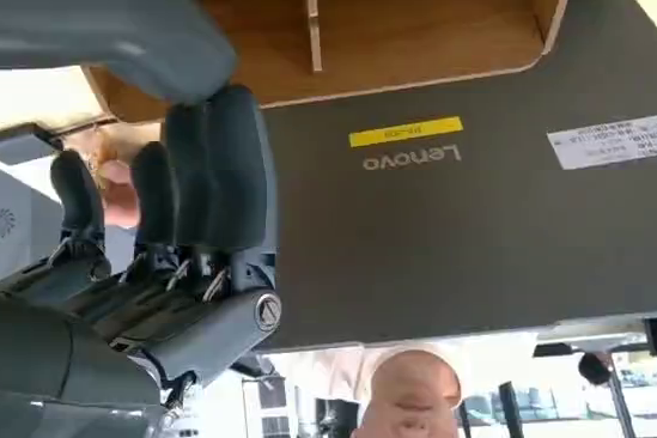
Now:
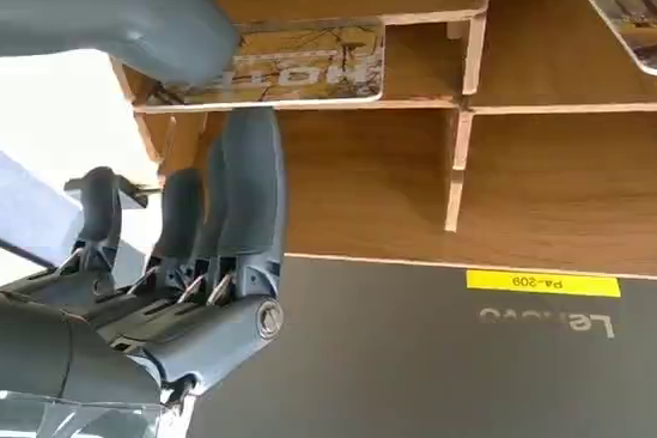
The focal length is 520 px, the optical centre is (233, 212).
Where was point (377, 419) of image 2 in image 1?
[296, 257]
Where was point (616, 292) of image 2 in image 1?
[459, 126]
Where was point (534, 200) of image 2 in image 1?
[374, 39]
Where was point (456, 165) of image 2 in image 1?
[311, 13]
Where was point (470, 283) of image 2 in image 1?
[353, 143]
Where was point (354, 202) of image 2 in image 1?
[244, 66]
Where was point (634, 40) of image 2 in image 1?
out of view
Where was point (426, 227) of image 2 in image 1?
[300, 73]
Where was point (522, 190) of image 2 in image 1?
[365, 34]
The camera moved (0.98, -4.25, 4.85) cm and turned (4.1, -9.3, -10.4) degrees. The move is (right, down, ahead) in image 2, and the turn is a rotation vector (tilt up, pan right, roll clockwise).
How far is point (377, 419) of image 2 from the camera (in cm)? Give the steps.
In image 1: (296, 257)
Lens distortion: small
With the camera's turn undone = (296, 257) rotated by (-4.1, 9.3, 10.4) degrees = (372, 316)
Parallax in y = 316 - 419 = -103 px
Pixels from centre = 316 - 212 = 104 px
Depth = (focal length * move down - pixels from centre * move ahead) / parallax = (520 * (-4.25) - 104 * 4.85) / (-103) = (-2210 - 504.4) / (-103) = -2714.4 / (-103) = 26.4 cm
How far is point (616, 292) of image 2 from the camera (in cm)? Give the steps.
In image 1: (459, 126)
Lens distortion: small
With the camera's turn undone = (459, 126) rotated by (-4.1, 9.3, 10.4) degrees = (575, 211)
Parallax in y = 211 - 292 = -81 px
Pixels from centre = 211 - 212 = -1 px
Depth = (focal length * move down - pixels from centre * move ahead) / parallax = (520 * (-4.25) - (-1) * 4.85) / (-81) = (-2210 - (-4.85)) / (-81) = -2205.15 / (-81) = 27.2 cm
